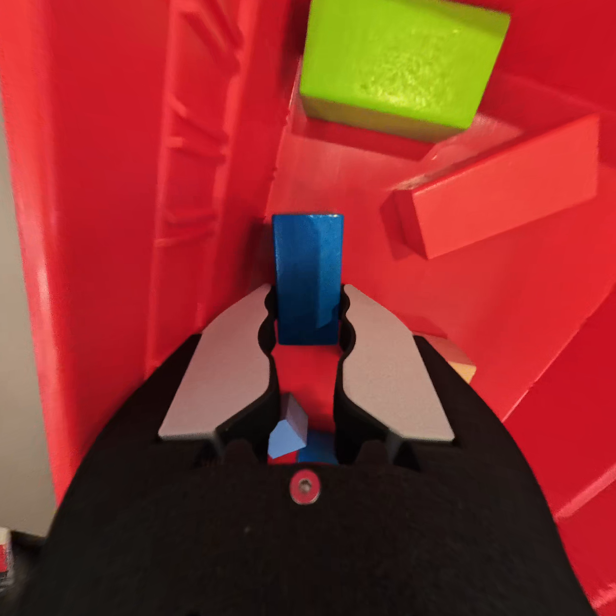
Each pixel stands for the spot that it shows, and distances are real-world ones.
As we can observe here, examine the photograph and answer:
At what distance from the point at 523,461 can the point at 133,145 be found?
10.5cm

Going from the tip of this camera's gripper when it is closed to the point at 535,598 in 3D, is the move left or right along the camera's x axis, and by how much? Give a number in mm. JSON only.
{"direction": "right", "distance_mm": 34}

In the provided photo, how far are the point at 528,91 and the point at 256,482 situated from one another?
168 millimetres

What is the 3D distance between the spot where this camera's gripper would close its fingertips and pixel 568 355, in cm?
15.2

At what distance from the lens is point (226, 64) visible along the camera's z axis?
0.066 meters

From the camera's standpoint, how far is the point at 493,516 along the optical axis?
49mm

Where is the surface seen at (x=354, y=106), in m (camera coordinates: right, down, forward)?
(0.016, -0.070, 0.090)

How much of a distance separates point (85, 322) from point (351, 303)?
0.281 feet

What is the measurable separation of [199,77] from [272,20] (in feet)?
0.129

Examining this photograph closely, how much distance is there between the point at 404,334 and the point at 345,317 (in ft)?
0.074

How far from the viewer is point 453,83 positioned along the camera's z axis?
84 millimetres

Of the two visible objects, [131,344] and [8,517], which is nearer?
[131,344]

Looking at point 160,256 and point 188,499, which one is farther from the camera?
point 160,256

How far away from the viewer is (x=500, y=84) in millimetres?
106

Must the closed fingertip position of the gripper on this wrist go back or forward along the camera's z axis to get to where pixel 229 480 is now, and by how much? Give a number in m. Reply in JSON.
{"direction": "back", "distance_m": 0.093}

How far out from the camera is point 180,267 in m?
0.078

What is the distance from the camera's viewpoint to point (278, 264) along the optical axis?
0.368ft

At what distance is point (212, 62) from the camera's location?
0.061m

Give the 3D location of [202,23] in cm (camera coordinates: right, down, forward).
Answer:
(-2.2, -5.8, 5.3)

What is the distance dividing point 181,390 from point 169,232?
0.142 feet

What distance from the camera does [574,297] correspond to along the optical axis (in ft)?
0.452

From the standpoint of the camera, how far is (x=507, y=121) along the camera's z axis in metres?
0.111

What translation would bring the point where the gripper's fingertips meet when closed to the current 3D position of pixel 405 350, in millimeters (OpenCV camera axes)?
(33, 24, -57)

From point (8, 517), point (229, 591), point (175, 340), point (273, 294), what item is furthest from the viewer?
point (8, 517)

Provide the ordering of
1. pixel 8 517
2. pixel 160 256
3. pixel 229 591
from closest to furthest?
pixel 229 591, pixel 160 256, pixel 8 517

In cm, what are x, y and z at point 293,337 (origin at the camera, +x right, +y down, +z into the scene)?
(-0.7, 1.5, 12.5)

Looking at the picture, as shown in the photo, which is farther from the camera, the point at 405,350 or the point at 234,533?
the point at 405,350
